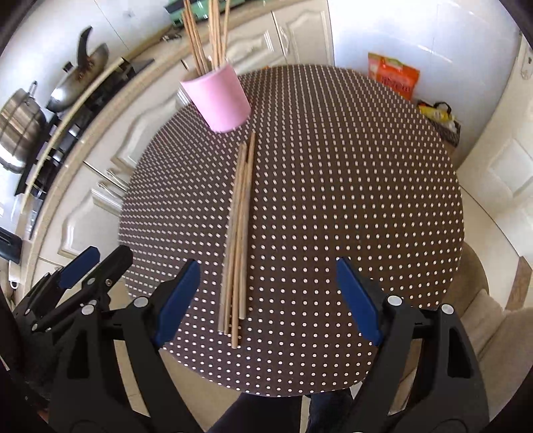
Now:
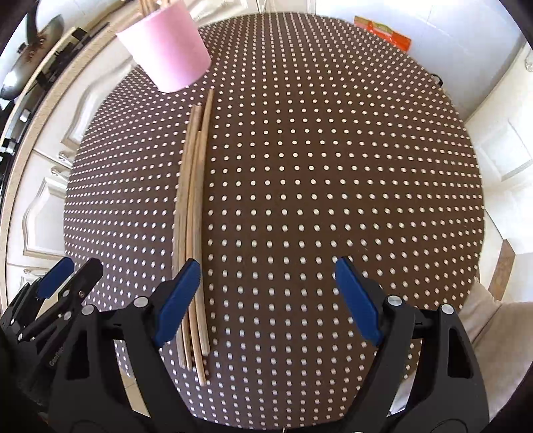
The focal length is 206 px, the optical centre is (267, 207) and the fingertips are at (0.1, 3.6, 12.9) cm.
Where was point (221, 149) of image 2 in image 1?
[262, 175]
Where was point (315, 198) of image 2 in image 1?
[334, 216]
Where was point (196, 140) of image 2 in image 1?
[244, 169]
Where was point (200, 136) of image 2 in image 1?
[247, 166]
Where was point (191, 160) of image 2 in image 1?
[241, 182]
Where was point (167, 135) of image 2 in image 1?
[220, 163]
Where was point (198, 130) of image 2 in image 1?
[245, 162]
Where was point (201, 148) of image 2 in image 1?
[248, 175]
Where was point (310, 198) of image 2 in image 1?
[330, 216]
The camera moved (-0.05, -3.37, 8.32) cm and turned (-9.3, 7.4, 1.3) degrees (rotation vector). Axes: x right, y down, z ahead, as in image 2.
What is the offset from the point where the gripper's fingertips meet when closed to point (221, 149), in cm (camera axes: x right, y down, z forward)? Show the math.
Match in image 1: (262, 175)
Lens distortion: too large to triangulate
Depth by eye ≈ 19.6 cm
Right of the camera ≈ -4.6 cm
Down from the camera ≈ -5.8 cm
From the fingertips = (right, down, depth) - fingertips = (-4.6, -5.8, 19.6) - (0.1, 3.6, 12.9) = (-4.7, -9.4, 6.7) cm
Between the fingers? no
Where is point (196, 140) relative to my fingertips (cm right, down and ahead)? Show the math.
Match in image 1: (244, 169)
Lens distortion: too large to triangulate
Depth by eye ≈ 19.3 cm
Right of the camera ≈ -7.3 cm
Down from the camera ≈ -6.8 cm
From the fingertips = (right, down, depth) - fingertips = (-7.3, -6.8, 19.3) - (0.1, 3.6, 12.9) = (-7.4, -10.4, 6.4) cm
Between the fingers? no
